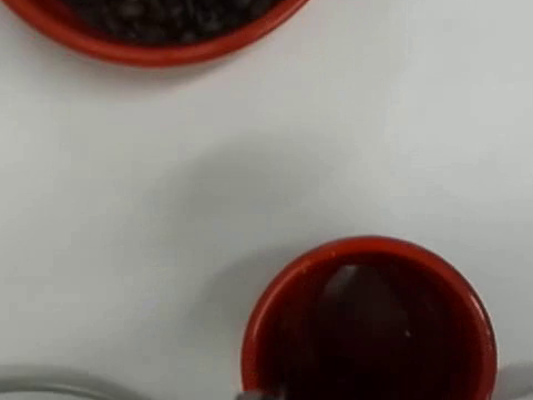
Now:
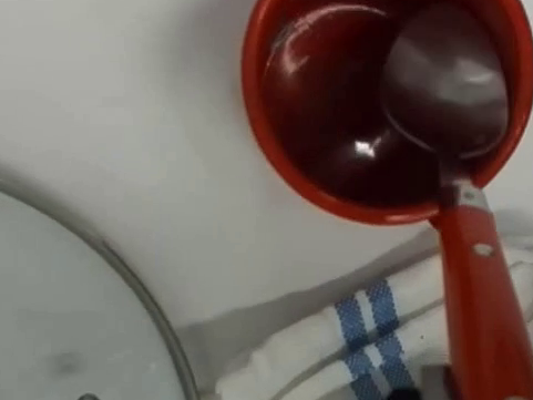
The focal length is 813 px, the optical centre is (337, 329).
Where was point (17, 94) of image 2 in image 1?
[110, 320]
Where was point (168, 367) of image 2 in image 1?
out of view
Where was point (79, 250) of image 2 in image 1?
out of view
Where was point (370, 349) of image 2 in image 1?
out of view
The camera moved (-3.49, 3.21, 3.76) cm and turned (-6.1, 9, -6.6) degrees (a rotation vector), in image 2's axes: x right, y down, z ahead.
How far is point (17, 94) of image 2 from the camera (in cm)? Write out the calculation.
In image 1: (110, 320)
Lens distortion: small
Without the rotation = (110, 320) rotated by (6.1, -9, 6.6) degrees = (-30, 194)
Disparity in y = 194 − 94 = 100 px
Pixels from centre = 194 − 329 = -135 px
Depth = (focal length × move down − pixels from centre × move ahead) / disparity = (813 × 3.21 − (-135) × 3.76) / 100 = (2609.73 − (-507.6)) / 100 = 3117.33 / 100 = 31.2 cm
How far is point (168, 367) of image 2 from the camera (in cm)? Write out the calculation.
In image 1: out of view, so can't triangulate
Depth ≈ 33.4 cm
